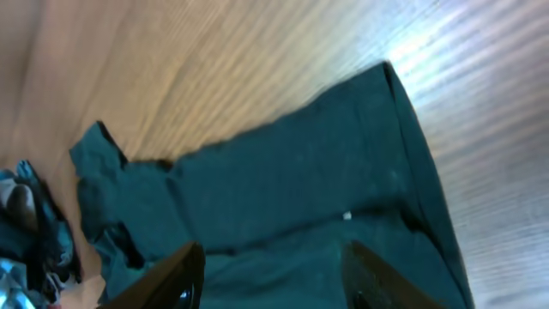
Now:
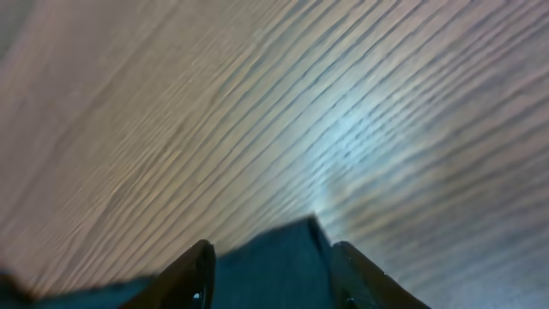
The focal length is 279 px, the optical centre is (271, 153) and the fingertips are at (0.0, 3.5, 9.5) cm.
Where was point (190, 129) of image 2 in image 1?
out of view
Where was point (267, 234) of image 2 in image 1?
[335, 87]
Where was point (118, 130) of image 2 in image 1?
out of view
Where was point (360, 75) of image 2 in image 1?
out of view
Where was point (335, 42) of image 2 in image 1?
out of view
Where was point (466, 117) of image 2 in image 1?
out of view
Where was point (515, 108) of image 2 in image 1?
out of view
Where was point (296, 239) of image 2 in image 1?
[368, 86]
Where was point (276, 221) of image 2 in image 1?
[348, 73]
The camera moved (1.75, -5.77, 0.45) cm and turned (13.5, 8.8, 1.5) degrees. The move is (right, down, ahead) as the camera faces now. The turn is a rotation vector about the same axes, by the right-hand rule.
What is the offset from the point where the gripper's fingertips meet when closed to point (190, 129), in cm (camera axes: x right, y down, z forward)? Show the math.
Match in image 1: out of view, so can't triangulate
Estimated depth ≈ 23.4 cm
Right of the camera = (x − centre x) × depth ÷ focal length = (190 − 271) × 23.4 ÷ 279 = -6.8 cm
Down from the camera = (y − centre y) × depth ÷ focal length = (129 − 153) × 23.4 ÷ 279 = -2.0 cm
From the fingertips = (right, down, depth) − fingertips = (-6.8, -2.0, 23.4) − (0.0, 3.5, 9.5) = (-6.8, -5.5, 13.9) cm
Would the fingertips close on that exact spot? no
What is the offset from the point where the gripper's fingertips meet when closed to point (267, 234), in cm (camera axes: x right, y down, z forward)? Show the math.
Match in image 1: (335, 87)
Lens distortion: small
Corrected for the turn = (335, 87) rotated by (-13.5, -8.8, -1.5) degrees = (289, 154)
Shift in y = 154 − 234 = -80 px
Pixels from centre = 154 − 153 = 1 px
Depth = (focal length × move down − pixels from centre × move ahead) ÷ shift = (279 × (-5.77) − 1 × 0.45) ÷ (-80) = (-1609.83 − 0.45) ÷ (-80) = -1610.28 ÷ (-80) = 20.1 cm
Right of the camera = (x − centre x) × depth ÷ focal length = (267 − 271) × 20.1 ÷ 279 = -0.3 cm
Down from the camera = (y − centre y) × depth ÷ focal length = (234 − 153) × 20.1 ÷ 279 = 5.8 cm
From the fingertips = (right, down, depth) − fingertips = (-0.3, 5.8, 20.1) − (0.0, 3.5, 9.5) = (-0.3, 2.3, 10.6) cm
Would the fingertips close on that exact spot? no
